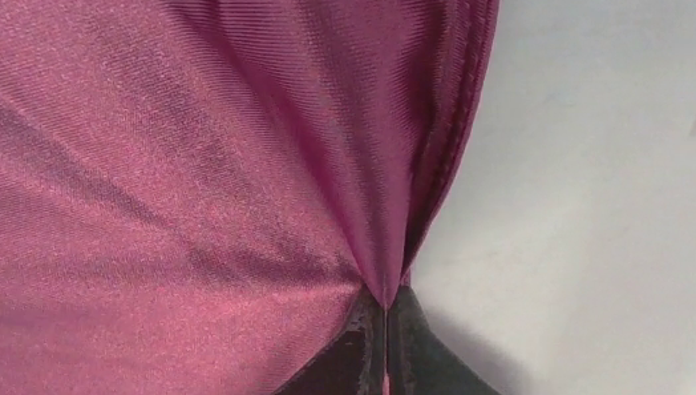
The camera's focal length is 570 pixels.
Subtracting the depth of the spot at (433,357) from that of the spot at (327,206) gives 3 cm.
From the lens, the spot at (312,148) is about 12 cm away.
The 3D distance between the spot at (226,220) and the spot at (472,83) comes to 6 cm.
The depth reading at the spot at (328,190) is 13 cm.
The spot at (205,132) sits 12 cm from the camera.
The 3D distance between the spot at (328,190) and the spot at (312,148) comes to 1 cm.
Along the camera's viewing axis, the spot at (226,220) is 13 cm out.
